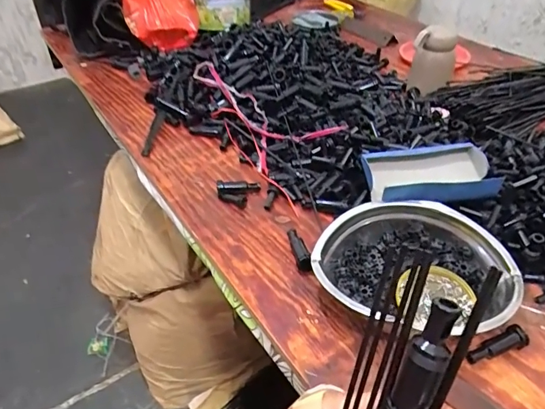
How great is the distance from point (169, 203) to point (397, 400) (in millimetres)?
530

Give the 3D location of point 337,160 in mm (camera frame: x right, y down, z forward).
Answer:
(104, -70, 697)

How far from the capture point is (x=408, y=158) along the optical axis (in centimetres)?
63.9

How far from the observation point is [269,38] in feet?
3.336

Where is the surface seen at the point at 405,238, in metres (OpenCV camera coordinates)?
(0.168, 0.043, 0.556)

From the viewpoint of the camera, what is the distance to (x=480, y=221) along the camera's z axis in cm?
58.2

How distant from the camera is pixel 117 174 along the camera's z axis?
1035 millimetres

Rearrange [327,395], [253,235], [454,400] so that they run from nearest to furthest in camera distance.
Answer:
[327,395]
[454,400]
[253,235]

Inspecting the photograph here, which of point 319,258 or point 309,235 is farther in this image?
point 309,235

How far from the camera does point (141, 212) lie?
1.000 metres

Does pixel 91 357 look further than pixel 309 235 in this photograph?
Yes

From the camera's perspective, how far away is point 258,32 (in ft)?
3.320

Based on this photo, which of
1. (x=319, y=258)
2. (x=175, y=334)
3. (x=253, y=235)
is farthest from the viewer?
(x=175, y=334)

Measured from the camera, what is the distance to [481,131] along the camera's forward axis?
0.776m

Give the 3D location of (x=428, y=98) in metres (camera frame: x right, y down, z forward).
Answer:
(0.305, -0.207, 0.856)

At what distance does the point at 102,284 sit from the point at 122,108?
47.5cm

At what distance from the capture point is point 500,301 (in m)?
0.483

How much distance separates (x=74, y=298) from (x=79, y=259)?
0.482ft

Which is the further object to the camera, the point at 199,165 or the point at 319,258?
the point at 199,165

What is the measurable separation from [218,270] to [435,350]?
0.411 meters

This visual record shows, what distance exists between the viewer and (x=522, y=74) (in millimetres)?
980

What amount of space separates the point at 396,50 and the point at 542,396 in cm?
94.5

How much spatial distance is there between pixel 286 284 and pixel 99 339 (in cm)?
105.1
